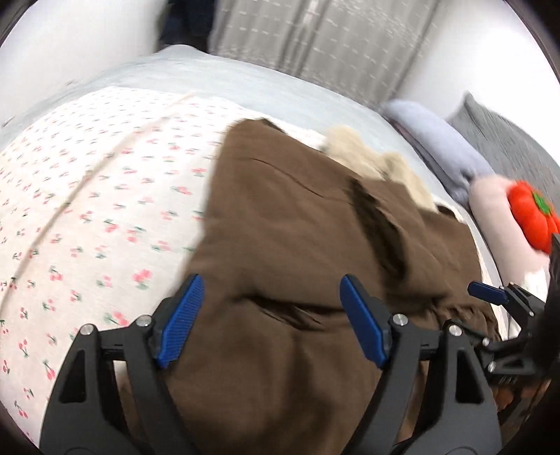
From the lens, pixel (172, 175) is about 226 mm away.
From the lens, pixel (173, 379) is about 96 mm away.
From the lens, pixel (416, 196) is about 333 mm away.
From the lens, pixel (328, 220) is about 211 mm away.
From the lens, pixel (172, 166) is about 235 mm away.
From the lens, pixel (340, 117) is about 698 mm away.
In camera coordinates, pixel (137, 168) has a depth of 214 mm.
